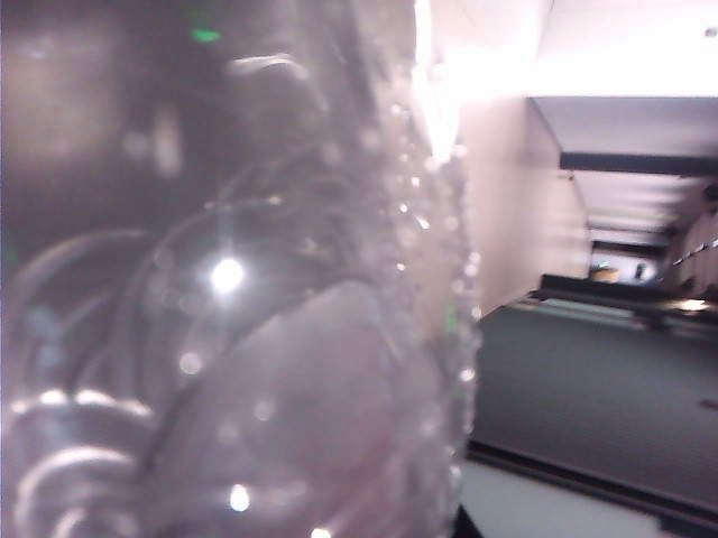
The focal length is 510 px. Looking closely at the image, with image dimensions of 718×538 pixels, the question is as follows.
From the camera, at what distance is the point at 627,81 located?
389.7cm

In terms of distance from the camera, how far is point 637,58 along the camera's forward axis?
12.618 feet

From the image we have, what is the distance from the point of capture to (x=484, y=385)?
2362 mm

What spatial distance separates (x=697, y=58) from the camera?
3.665 metres
